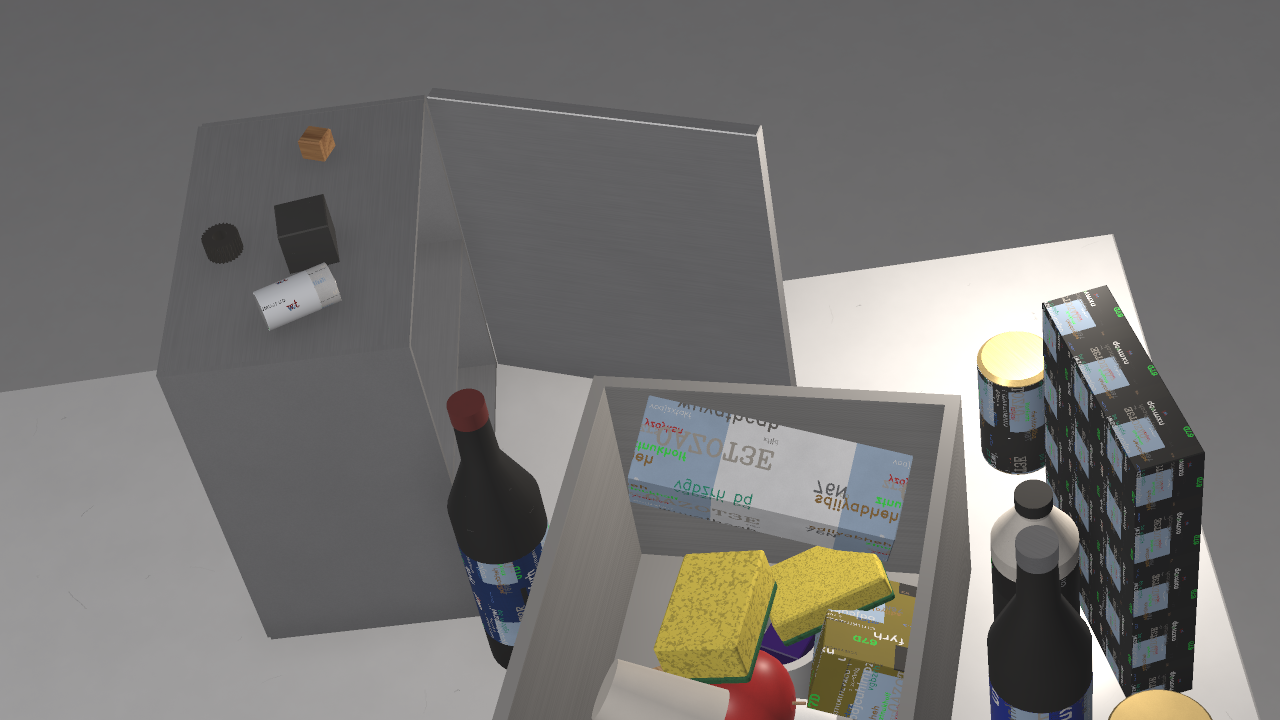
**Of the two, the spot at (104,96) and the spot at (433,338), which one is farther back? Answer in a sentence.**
Of the spot at (104,96) and the spot at (433,338), the one sitting further away is the spot at (104,96).

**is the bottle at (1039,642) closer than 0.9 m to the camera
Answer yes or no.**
no

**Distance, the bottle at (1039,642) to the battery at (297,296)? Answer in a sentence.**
A string stretched from the bottle at (1039,642) to the battery at (297,296) would measure 0.6 m.

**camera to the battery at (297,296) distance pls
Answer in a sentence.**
The battery at (297,296) appears at a camera distance of 1.8 m.

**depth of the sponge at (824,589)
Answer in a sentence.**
From the lens, the sponge at (824,589) is about 1.8 m away.

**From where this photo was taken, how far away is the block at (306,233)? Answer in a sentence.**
The z-distance from the camera to the block at (306,233) is 1.8 m.

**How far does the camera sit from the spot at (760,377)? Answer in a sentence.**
The range from the camera to the spot at (760,377) is 2.1 m.

